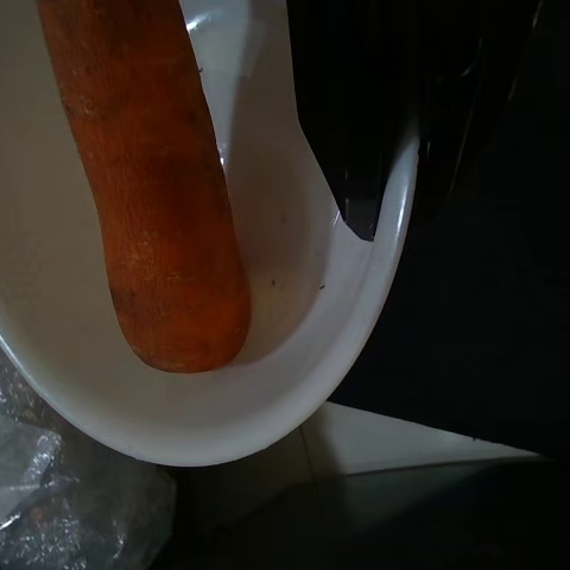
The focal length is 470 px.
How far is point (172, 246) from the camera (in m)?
0.108
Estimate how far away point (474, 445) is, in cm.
71.7
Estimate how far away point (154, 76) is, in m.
0.100
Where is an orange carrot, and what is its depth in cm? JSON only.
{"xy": [157, 191], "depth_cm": 10.5}
